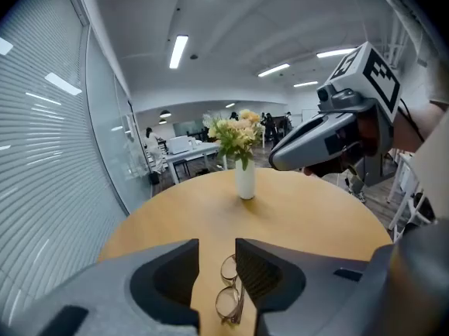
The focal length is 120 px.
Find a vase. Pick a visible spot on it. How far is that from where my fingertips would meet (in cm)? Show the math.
Where the fingertips would meet: at (224, 236), depth ~ 11.0 cm
Vase: at (245, 180), depth ~ 42.7 cm
Ahead = object depth - fingertip depth = 42.7 - 11.0 = 31.7 cm
Right of the fingertips ~ 10.1 cm
Down from the fingertips ~ -6.4 cm
Distance = sqrt(ahead**2 + right**2 + down**2) = sqrt(31.7**2 + 10.1**2 + (-6.4)**2) = 33.9 cm
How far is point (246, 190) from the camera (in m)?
0.446
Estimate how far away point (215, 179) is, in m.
0.705
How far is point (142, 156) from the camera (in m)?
2.970
